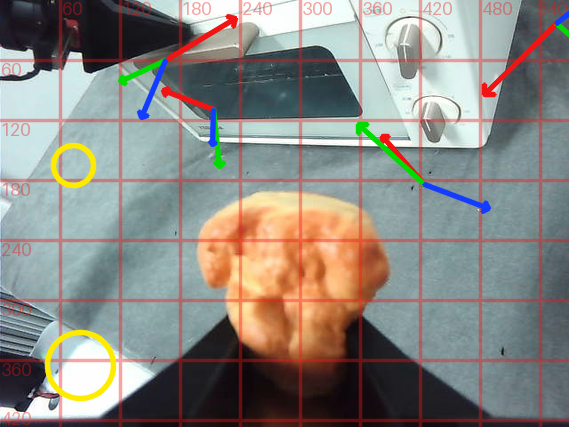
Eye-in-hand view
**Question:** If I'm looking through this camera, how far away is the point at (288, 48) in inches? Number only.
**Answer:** 12.8

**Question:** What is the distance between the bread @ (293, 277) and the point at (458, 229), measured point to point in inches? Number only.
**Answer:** 11.9

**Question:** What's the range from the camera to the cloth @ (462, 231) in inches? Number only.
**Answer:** 13.7

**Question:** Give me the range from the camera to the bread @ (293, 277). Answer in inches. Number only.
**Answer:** 3.4

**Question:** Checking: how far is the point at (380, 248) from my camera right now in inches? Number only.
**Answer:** 3.6

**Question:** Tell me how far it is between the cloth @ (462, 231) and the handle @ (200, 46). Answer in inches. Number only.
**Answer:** 10.6

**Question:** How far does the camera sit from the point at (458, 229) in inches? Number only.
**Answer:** 13.8

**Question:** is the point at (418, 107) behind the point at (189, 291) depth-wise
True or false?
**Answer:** False

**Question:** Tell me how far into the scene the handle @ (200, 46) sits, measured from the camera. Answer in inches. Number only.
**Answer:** 12.9

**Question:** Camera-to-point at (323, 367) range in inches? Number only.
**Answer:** 3.5

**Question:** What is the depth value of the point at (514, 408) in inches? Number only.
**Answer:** 10.8

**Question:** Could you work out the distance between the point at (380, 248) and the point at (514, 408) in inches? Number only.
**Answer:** 10.2

